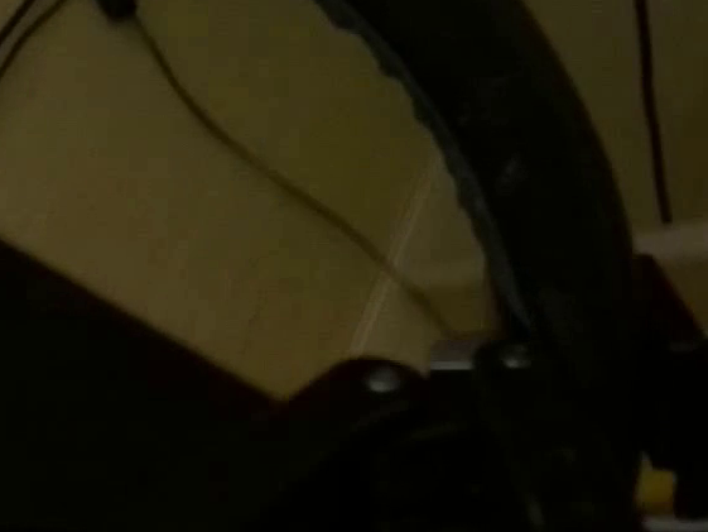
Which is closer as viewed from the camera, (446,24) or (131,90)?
(446,24)

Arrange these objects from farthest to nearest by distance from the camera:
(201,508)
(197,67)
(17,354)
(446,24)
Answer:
(197,67) > (17,354) > (446,24) > (201,508)

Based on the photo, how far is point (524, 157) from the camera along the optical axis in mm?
133

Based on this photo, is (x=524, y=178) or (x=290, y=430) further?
(x=524, y=178)

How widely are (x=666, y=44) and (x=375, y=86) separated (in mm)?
281

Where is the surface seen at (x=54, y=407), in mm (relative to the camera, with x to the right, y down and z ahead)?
(-161, 76, 516)

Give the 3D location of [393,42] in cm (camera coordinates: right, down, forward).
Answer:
(0.6, -3.2, 13.2)

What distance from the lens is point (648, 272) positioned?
0.516 ft

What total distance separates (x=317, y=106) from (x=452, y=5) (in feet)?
1.569

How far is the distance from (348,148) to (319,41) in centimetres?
7.3

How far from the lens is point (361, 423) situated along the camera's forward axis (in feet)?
0.365

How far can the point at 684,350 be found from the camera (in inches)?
5.26

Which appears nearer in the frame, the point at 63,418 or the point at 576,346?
the point at 576,346

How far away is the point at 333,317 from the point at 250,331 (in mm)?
57

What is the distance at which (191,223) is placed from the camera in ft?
1.831

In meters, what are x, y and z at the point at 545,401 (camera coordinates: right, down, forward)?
(0.024, 0.016, 0.113)

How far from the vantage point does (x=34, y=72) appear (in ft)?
1.712

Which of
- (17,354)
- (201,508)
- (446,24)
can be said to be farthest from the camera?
(17,354)

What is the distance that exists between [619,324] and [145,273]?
0.435m

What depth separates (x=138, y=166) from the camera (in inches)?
21.49

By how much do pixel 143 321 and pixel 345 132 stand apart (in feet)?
0.585

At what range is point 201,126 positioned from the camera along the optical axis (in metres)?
0.563

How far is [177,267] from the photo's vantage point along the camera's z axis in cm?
55.3
